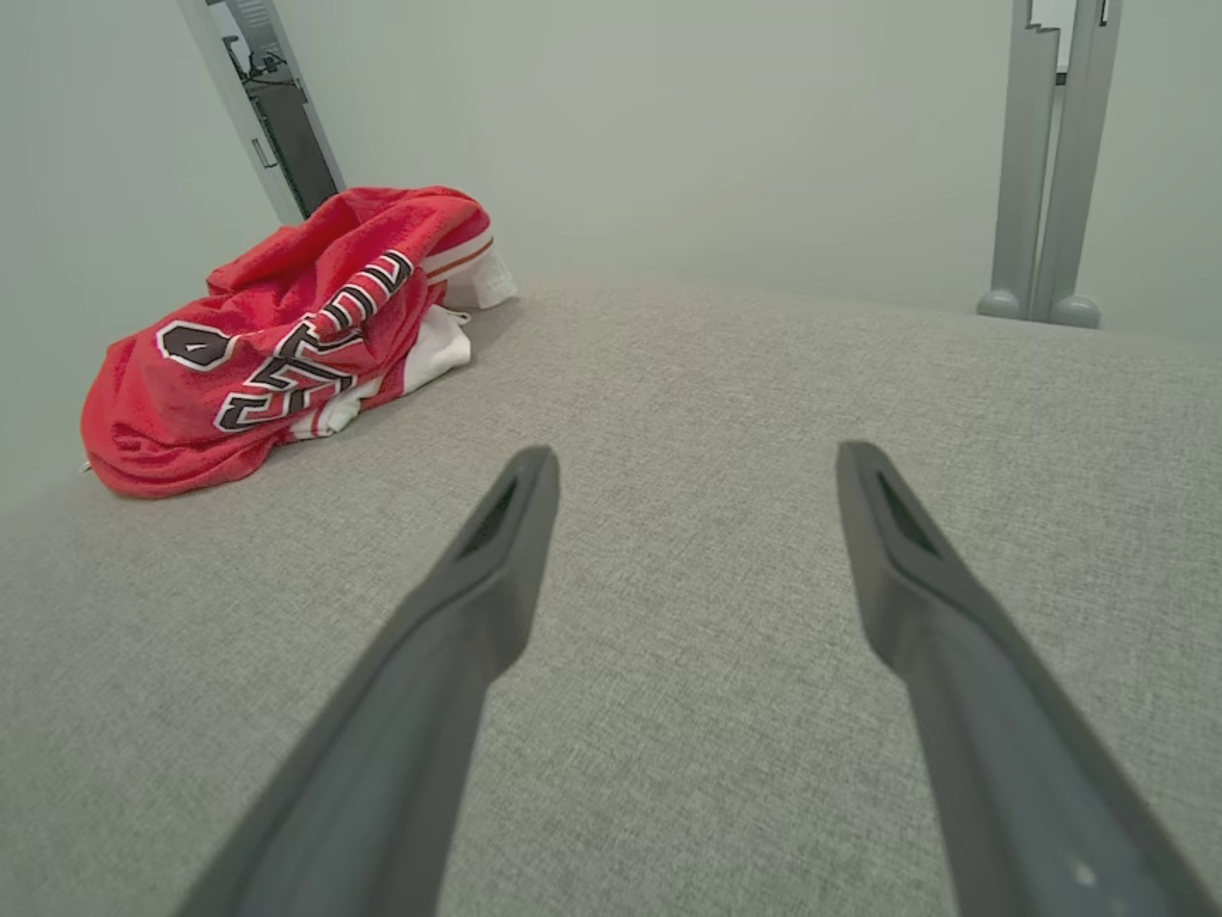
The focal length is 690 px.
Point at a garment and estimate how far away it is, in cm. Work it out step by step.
Location: (277, 334)
Endpoints: (85, 447), (492, 230)
Size in the image = √((492 - 85)² + (447 - 230)²) = 461 px
Physical size ≈ 25.1 cm
Distance = focal length × physical size / size in the image = 690 × 25.1 / 461 = 37.6 cm
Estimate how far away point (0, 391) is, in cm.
66.0
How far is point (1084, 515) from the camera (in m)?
0.232
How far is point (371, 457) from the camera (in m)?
0.341
